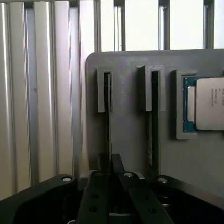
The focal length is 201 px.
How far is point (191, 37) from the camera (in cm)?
17.8
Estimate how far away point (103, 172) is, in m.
0.12
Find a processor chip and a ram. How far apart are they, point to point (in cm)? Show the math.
Processor chip: at (218, 103), depth ~ 15.8 cm
Ram: at (108, 113), depth ~ 16.0 cm
Gap across the image ~ 8.8 cm
Depth gap = 16.0 - 15.8 = 0.2 cm
Straight-line distance = sqrt(gap across the image**2 + depth gap**2) = sqrt(8.8**2 + 0.2**2) = 8.8 cm
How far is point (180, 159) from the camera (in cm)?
17.6
